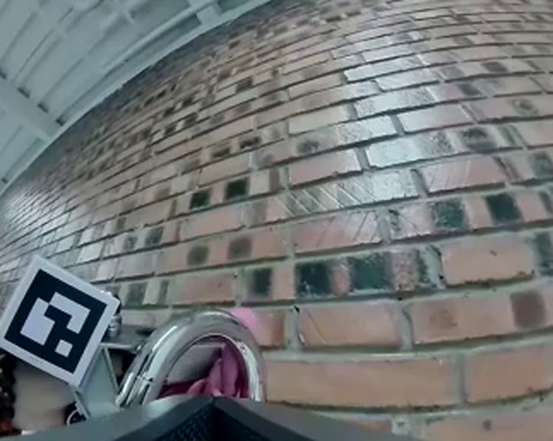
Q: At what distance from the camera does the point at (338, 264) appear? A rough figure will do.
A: 32 cm from the camera.
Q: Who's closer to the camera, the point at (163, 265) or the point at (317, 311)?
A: The point at (317, 311) is nearer.
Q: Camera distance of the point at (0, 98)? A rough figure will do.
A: That's 130 cm.
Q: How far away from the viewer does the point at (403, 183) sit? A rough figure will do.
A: It's 35 cm away.
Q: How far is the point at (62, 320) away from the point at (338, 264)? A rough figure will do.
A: approx 29 cm
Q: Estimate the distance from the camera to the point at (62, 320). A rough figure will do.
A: Maybe 11 cm.
